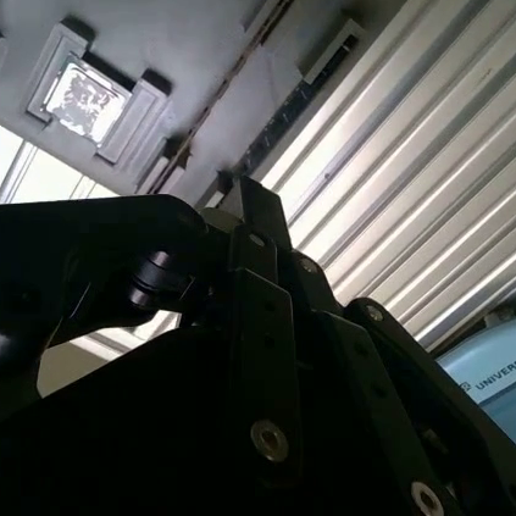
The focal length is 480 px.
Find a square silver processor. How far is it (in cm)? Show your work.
Location: (84, 100)
Opposite edges: (55, 81), (116, 121)
Size in pixels = sqrt((116 - 55)**2 + (121 - 81)**2) = 73 px
Physical size ~ 3.7 cm
Distance = focal length * physical size / size in pixels = 480 * 3.7 / 73 = 24.3 cm
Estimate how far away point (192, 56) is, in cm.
25.2
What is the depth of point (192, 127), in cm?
27.1
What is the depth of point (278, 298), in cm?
9.5
